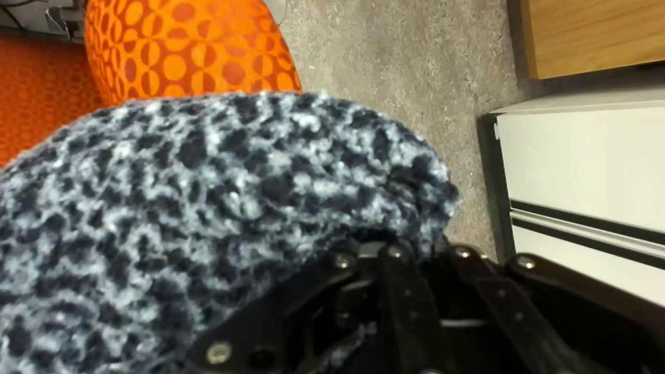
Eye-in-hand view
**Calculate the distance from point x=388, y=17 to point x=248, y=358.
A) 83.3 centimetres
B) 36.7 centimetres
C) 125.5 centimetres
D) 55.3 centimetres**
C)

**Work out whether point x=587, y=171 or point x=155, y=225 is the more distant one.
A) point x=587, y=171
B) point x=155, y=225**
A)

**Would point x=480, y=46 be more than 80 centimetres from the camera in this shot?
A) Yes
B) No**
A)

